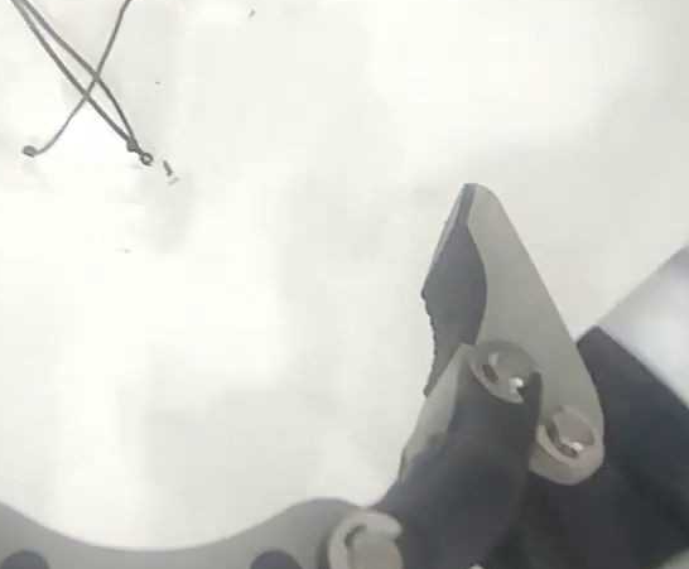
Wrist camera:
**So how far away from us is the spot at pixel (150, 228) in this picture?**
26.6 centimeters

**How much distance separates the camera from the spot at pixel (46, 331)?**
27.4 centimeters

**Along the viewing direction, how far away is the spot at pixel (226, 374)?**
30.9 centimeters

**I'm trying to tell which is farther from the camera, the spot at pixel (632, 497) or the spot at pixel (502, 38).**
The spot at pixel (632, 497)

